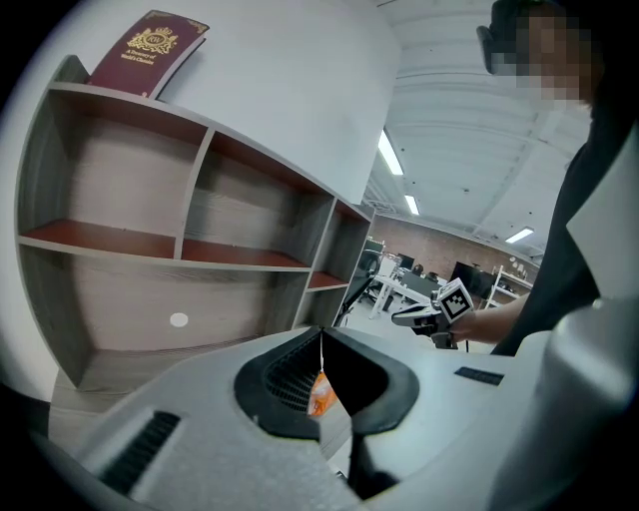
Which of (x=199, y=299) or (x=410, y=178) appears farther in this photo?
(x=410, y=178)

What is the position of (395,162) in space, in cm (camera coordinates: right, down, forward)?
(108.6, -128.5, 183.0)

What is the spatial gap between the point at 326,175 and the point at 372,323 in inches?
103.09

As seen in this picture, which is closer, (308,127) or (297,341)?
(297,341)

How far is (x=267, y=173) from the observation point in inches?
13.65

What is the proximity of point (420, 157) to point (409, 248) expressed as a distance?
308.5 centimetres

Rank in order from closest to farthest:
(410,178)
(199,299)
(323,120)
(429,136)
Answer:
1. (199,299)
2. (323,120)
3. (429,136)
4. (410,178)

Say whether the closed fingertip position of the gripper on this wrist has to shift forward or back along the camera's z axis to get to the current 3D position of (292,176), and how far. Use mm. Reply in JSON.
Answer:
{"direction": "forward", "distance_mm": 212}

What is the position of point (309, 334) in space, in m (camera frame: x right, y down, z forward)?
(-0.007, 0.058, 0.097)

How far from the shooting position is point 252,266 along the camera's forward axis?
0.949ft

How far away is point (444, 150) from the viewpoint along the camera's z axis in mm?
1573

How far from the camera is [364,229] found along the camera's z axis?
0.598m

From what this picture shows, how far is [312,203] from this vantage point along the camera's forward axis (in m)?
0.438

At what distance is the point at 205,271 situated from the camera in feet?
1.087

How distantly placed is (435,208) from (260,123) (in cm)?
479.8

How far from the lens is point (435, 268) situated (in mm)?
3980

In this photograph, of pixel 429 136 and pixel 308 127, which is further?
pixel 429 136

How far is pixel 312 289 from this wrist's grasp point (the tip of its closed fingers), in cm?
34.8

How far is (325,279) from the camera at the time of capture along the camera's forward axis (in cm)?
57.9

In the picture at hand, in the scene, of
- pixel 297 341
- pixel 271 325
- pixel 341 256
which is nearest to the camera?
pixel 297 341

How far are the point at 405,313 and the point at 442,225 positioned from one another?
16.617 ft

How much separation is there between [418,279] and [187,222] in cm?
264.7

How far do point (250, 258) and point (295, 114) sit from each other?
0.422 meters

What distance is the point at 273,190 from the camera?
396 millimetres

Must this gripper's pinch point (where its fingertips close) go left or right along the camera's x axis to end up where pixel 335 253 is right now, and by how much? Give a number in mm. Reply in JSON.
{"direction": "right", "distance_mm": 67}

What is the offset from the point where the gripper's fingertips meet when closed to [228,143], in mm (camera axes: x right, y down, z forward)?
(-166, -243, 94)

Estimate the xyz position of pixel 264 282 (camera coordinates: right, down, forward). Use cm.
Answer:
(-18.2, 10.1, 47.6)
